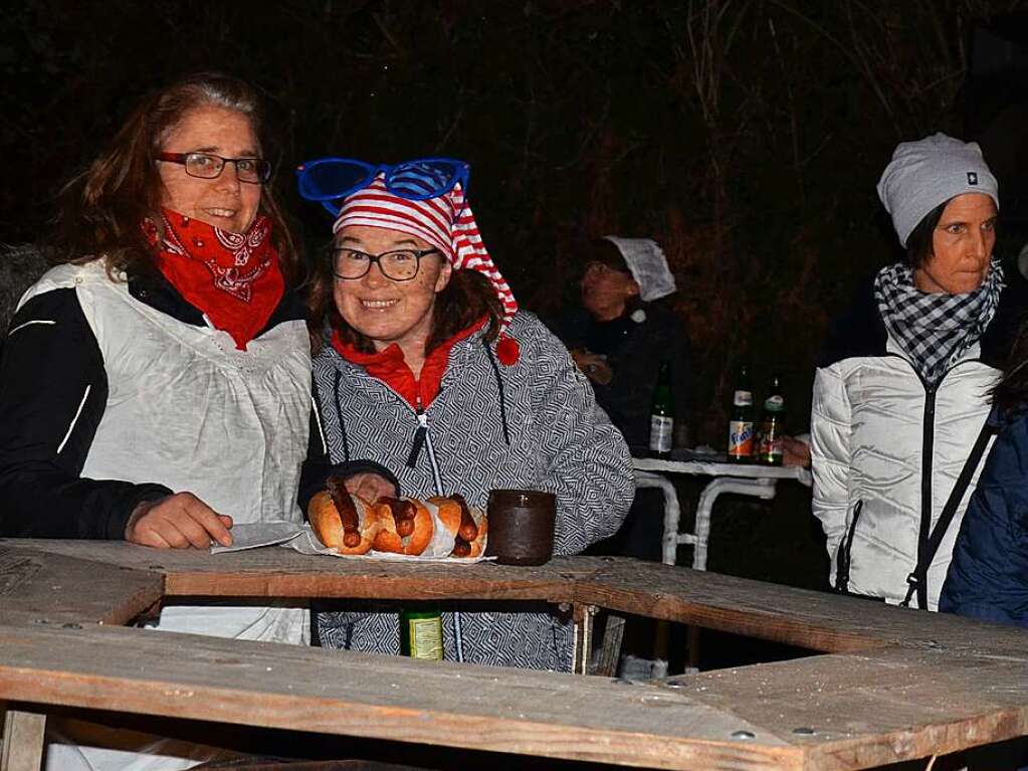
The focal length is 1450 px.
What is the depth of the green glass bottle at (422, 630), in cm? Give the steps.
Endpoints: (422, 606), (422, 659)
Actual size: about 10.6 cm
Size in the image = 659 - 606 = 53 px
Distance = focal length * actual size / size in the image = 1450 * 10.6 / 53 = 290.0 cm
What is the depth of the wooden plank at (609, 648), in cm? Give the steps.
Endpoints: (613, 613), (603, 676)
Actual size: about 13.4 cm
Size in the image = sqrt((613 - 603)^2 + (676 - 613)^2) = 64 px
Distance = focal length * actual size / size in the image = 1450 * 13.4 / 64 = 303.6 cm
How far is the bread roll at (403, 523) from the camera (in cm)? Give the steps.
Endpoints: (376, 528), (435, 528)
Actual size: about 11.3 cm
Size in the image = 435 - 376 = 59 px
Distance = focal length * actual size / size in the image = 1450 * 11.3 / 59 = 277.7 cm
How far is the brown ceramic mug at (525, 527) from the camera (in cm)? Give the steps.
Endpoints: (521, 489), (521, 566)
Actual size: about 14.9 cm
Size in the image = 566 - 489 = 77 px
Distance = focal length * actual size / size in the image = 1450 * 14.9 / 77 = 280.6 cm
